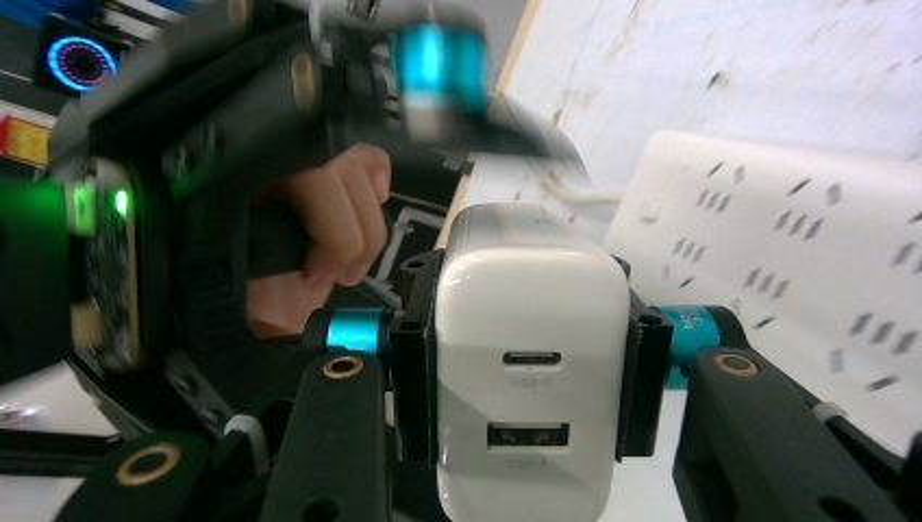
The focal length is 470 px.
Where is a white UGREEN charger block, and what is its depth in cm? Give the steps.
Pixel: (533, 294)
Edge pixels: (438, 363), (623, 363)
Span in the image = 623 - 438 = 185 px
True span ~ 2.9 cm
Depth = focal length * true span / span in the image = 470 * 2.9 / 185 = 7.4 cm
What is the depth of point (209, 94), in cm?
10.4
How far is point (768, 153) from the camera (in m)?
0.20
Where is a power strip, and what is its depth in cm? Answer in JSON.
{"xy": [770, 231], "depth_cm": 18.9}
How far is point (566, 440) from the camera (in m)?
0.08
